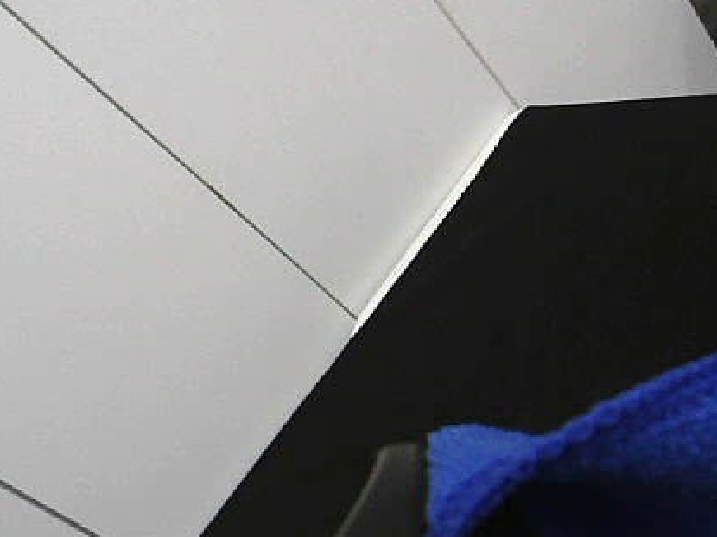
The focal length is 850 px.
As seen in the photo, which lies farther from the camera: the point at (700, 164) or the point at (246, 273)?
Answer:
The point at (246, 273)
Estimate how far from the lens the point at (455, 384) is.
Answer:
788 millimeters
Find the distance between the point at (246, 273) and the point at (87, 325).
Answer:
161 millimeters
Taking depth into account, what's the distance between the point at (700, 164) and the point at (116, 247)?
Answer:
549 millimeters
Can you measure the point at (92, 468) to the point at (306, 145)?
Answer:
387 millimeters
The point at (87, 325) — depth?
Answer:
831 millimeters
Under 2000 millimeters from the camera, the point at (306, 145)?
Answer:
Yes
